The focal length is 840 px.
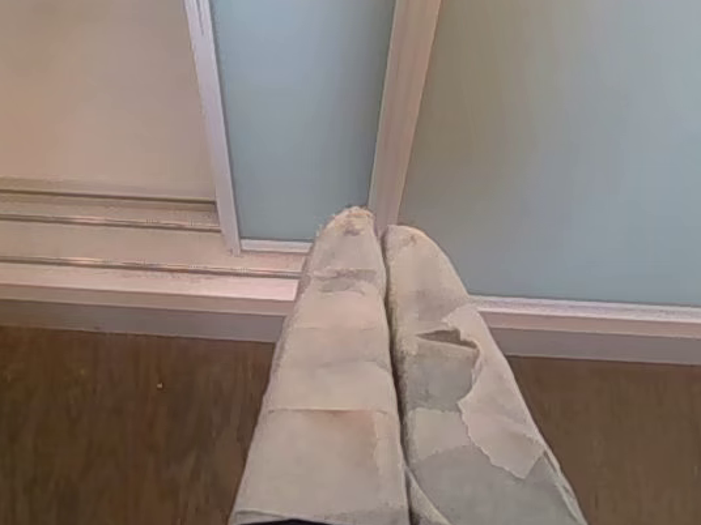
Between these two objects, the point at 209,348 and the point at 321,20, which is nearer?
the point at 321,20

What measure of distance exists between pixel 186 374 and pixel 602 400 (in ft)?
1.241

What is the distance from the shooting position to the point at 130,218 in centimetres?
74.1

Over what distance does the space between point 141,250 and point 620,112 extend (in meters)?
0.418

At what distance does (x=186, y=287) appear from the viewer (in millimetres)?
715

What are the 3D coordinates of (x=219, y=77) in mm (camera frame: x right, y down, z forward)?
(-81, -114, 518)

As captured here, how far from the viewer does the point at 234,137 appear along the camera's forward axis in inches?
23.08

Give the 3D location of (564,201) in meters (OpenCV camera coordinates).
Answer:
(0.143, -0.040, 0.575)

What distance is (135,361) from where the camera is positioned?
29.75 inches

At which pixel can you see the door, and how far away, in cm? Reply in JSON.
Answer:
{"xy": [307, 16], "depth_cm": 47.0}

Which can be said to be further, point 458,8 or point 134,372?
point 134,372

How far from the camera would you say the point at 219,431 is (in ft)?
2.403

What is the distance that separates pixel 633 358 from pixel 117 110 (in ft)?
1.751

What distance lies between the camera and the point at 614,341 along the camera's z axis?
76.6 cm

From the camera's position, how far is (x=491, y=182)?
55.3 centimetres

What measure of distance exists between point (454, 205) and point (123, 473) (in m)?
0.369

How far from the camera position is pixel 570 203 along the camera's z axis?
57.5 cm

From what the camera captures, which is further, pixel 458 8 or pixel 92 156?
pixel 92 156
